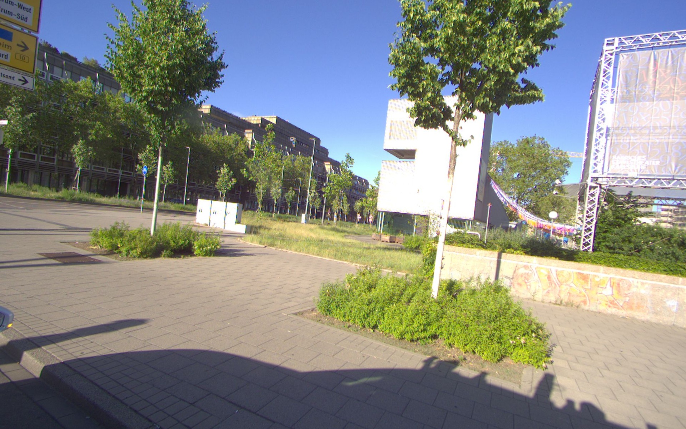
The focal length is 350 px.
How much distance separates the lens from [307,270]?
832cm

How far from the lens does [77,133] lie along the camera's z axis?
47.3 metres

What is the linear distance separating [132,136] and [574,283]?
3033 inches

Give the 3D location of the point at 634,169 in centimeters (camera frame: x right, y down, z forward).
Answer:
(1014, -184, 1236)

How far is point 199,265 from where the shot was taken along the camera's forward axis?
7490 millimetres

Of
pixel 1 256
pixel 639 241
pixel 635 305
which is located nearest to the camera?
pixel 1 256

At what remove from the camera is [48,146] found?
54.9 metres

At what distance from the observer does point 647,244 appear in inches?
496

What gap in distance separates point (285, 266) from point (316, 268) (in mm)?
762

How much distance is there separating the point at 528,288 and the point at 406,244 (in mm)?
16192

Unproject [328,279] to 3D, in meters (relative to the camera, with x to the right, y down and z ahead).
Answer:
(-0.35, 1.14, 7.51)

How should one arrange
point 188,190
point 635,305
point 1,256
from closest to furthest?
point 1,256 < point 635,305 < point 188,190

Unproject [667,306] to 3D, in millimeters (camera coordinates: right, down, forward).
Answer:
(6239, 1536, 6813)

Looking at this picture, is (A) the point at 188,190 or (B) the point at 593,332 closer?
(B) the point at 593,332

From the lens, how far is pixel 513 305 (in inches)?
176

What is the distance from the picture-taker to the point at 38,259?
6435 millimetres

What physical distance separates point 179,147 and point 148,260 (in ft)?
214

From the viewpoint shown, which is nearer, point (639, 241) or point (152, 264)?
point (152, 264)

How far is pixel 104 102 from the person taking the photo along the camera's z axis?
5350 cm

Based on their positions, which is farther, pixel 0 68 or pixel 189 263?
pixel 0 68

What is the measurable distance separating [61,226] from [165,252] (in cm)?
701

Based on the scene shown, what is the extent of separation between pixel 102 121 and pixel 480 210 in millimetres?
55305

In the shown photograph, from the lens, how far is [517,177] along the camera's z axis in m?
68.5
